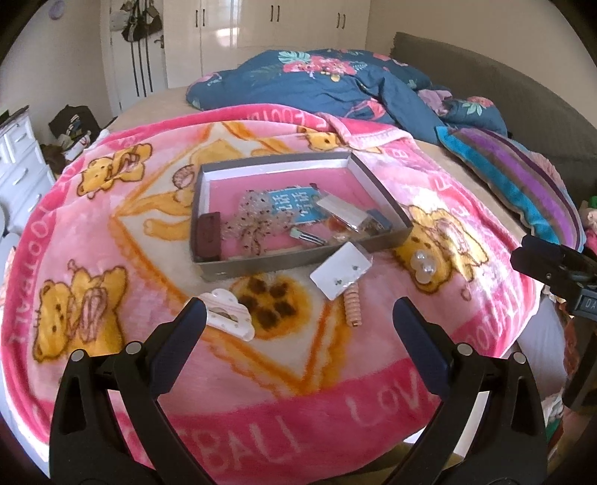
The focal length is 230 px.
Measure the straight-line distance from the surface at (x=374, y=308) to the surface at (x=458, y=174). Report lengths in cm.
57.9 cm.
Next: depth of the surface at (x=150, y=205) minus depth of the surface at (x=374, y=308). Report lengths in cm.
8.9 cm.
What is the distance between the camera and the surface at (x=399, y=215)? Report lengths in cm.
33.7 cm.
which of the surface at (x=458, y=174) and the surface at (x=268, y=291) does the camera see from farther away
The surface at (x=458, y=174).
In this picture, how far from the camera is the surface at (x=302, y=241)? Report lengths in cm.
31.9 cm.
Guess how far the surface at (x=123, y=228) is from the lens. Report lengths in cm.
30.0 cm.
